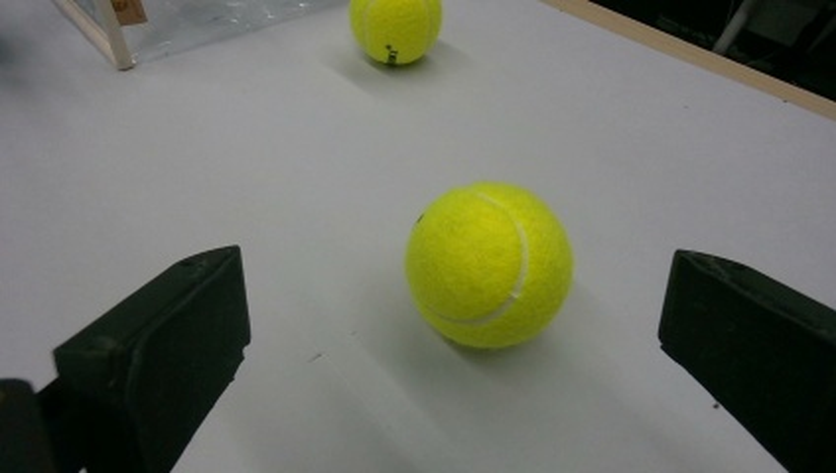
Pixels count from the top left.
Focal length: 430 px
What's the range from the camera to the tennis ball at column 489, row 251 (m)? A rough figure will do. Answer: 0.14m
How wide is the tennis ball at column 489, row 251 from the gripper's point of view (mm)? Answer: 60mm
